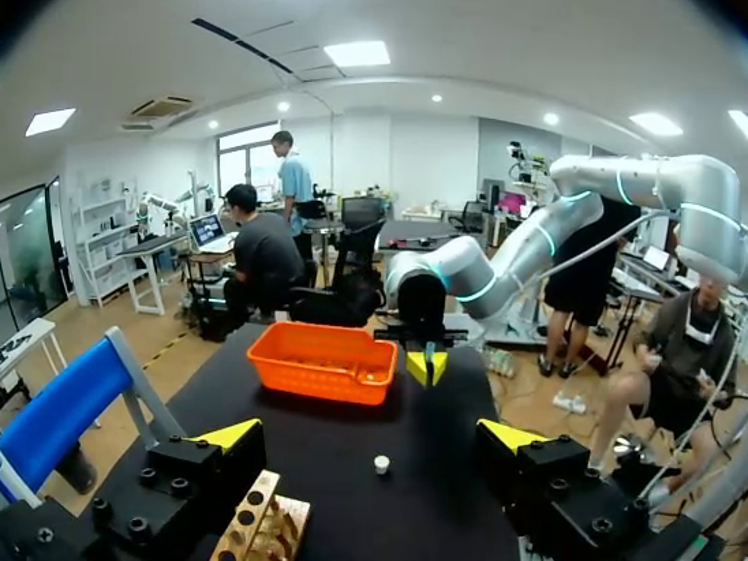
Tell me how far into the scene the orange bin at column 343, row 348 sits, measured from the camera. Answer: 658 mm
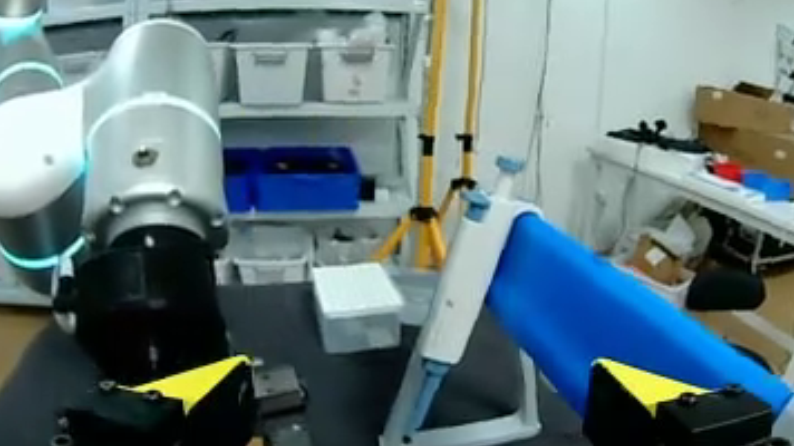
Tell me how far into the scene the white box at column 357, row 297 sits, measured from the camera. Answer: 593 mm
